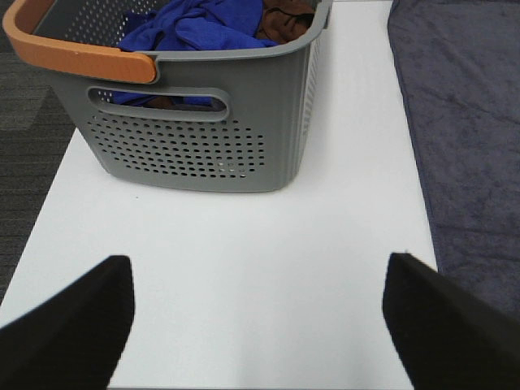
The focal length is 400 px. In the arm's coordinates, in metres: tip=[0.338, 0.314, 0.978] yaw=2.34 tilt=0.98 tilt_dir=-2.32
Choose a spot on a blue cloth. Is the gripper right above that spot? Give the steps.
Blue cloth: pixel (196, 24)
Going straight down, the gripper lands: below the image
Offset right in the image ≈ -0.086 m
Offset up in the image ≈ 0.399 m
Image right, in the arm's axes = (cos(yaw), sin(yaw)) = (cos(2.34), sin(2.34)) = (-0.696, 0.718)
Image up, in the arm's axes = (-sin(yaw), cos(yaw)) = (-0.718, -0.696)
Move = offset right × image right + offset up × image up = -0.086 × (-0.696, 0.718) + 0.399 × (-0.718, -0.696) = (-0.227, -0.339) m
Target = tip + move = (0.338, 0.314) + (-0.227, -0.339) = (0.111, -0.025) m
Length of the move = √((-0.227)² + (-0.339)²) = 0.408 m
Lined up (within 0.02 m)? 0.408 ≥ 0.02, so no
